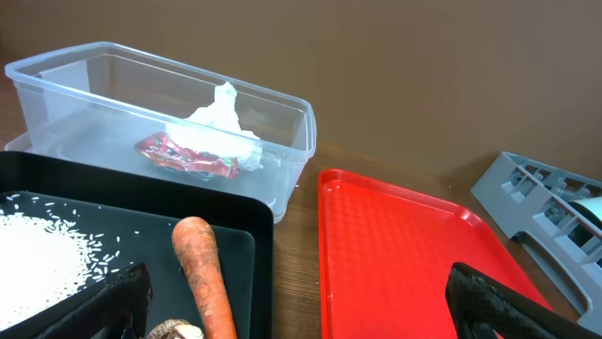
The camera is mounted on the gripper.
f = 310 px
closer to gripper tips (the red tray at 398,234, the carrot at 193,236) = The carrot
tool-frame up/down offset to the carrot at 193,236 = 10.1 cm down
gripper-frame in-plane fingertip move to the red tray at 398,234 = 13.7 cm right, 19.9 cm down
